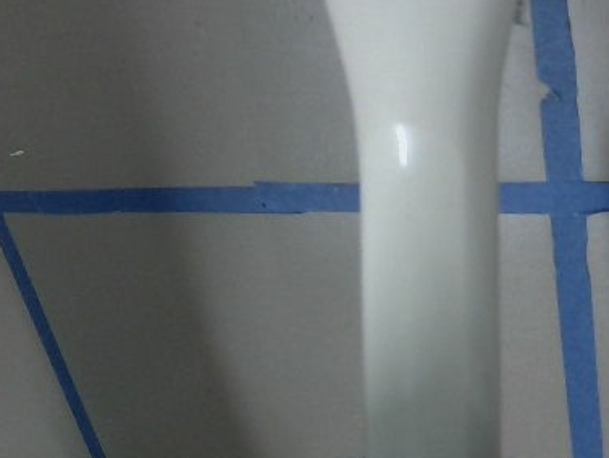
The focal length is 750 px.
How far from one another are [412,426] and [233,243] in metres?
0.152

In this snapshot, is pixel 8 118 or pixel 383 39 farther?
pixel 8 118

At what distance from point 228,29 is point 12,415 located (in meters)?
0.260

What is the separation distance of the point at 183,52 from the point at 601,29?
12.7 centimetres

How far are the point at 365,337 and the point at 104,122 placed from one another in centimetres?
17.1

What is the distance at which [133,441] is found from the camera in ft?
1.163

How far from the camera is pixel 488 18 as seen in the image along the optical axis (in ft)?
0.392

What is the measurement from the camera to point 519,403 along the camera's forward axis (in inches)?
9.34

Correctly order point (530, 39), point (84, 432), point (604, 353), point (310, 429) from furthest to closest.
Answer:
point (84, 432) > point (310, 429) > point (604, 353) > point (530, 39)

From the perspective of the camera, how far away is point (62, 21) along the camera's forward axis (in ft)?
0.850

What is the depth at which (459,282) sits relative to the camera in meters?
0.121

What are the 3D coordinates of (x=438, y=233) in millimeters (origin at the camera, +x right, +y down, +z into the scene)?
(22, 1, 121)

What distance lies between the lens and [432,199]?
0.396 feet

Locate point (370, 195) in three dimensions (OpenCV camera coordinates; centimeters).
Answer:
(1.1, -0.6, 12.7)

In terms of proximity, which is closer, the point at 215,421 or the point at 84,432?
the point at 215,421

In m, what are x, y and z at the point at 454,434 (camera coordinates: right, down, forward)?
(0.025, 0.034, 0.123)

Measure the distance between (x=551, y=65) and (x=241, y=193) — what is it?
0.368ft

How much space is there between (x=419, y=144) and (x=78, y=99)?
0.601 feet

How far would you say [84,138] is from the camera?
27.9 cm

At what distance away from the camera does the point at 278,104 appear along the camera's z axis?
0.232 metres

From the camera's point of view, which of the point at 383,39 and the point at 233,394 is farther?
the point at 233,394

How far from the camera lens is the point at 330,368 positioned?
10.71 inches

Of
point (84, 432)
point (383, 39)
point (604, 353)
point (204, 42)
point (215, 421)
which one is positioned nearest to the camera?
point (383, 39)
